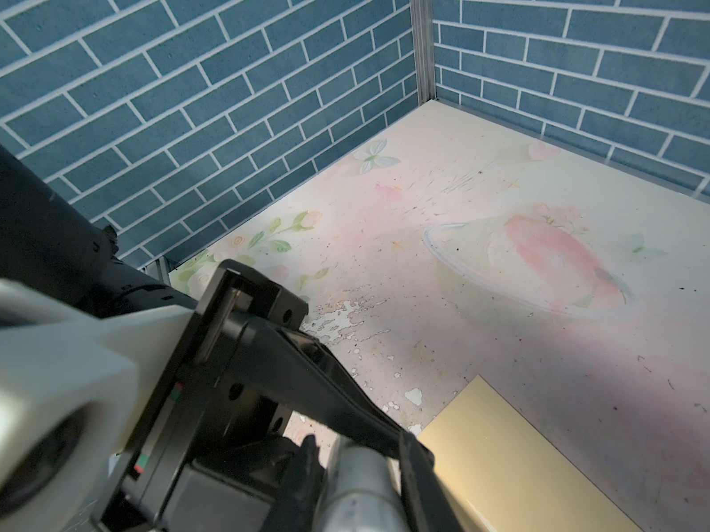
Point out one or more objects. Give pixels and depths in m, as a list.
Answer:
- flat mustard-yellow paper envelope [521,461]: 0.293 m

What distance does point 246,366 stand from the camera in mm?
107

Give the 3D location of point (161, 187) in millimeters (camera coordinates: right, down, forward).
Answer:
(-373, -139, 586)

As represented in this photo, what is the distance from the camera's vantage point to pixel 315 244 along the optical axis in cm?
55.6

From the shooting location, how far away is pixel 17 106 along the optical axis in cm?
43.9

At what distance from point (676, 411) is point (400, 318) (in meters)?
0.290

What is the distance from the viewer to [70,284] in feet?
0.419

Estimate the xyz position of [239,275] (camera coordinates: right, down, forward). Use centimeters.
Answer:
(-4.7, 0.4, 12.4)

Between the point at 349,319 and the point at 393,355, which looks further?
the point at 349,319

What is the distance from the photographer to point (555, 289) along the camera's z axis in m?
0.390

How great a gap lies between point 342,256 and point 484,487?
354 millimetres

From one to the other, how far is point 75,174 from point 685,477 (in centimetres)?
86.1

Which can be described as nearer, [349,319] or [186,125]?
[349,319]

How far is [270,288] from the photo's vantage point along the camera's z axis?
14.6 cm

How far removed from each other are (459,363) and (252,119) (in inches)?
22.34

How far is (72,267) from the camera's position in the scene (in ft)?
0.418

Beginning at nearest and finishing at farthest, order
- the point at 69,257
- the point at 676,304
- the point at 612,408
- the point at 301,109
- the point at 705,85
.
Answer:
the point at 69,257
the point at 612,408
the point at 676,304
the point at 705,85
the point at 301,109

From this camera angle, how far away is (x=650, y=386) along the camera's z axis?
0.995ft
